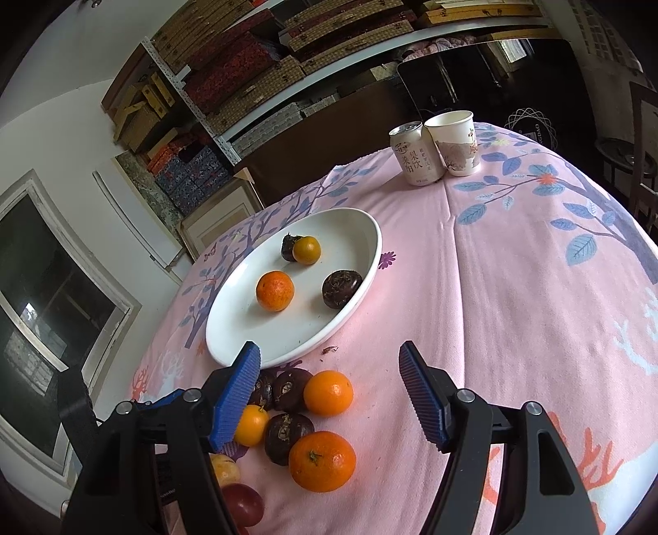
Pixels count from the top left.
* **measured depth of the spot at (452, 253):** 9.0 inches.
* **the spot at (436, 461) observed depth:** 4.6 inches.
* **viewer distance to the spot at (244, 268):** 15.4 inches.
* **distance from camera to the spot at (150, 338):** 44.1 inches.
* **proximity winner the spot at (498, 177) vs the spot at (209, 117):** The spot at (498, 177).
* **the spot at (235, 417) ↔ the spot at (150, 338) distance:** 56.9 inches.
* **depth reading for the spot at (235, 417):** 3.1 inches.
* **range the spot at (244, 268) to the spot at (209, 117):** 43.0 inches.
